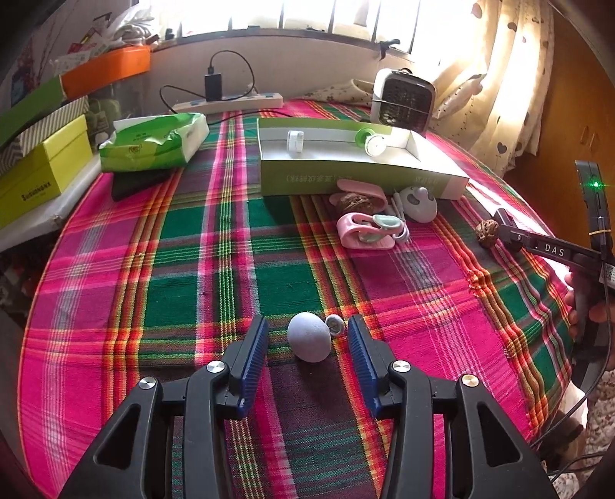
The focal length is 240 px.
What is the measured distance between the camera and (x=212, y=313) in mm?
129

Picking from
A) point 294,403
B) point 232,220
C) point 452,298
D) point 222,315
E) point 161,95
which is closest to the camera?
point 294,403

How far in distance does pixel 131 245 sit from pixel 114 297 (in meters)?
0.050

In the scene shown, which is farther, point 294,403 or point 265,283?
point 265,283

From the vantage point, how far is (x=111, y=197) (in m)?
0.196

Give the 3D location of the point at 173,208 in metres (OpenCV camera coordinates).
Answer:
(-0.122, -0.048, 0.188)

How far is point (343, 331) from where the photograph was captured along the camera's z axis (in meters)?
0.123

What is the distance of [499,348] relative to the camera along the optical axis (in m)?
0.123

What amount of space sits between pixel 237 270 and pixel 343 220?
81 mm

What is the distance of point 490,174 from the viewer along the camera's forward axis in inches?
14.57

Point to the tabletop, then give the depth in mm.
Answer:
(215, 269), 150 mm

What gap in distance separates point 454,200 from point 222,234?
10.37 inches

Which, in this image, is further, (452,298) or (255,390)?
(452,298)

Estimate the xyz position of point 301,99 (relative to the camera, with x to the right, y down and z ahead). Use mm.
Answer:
(-16, -437, 532)

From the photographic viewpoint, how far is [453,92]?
18.31 inches

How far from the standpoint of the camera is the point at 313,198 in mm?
210

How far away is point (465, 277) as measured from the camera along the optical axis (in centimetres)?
16.6

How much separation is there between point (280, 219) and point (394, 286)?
0.102m
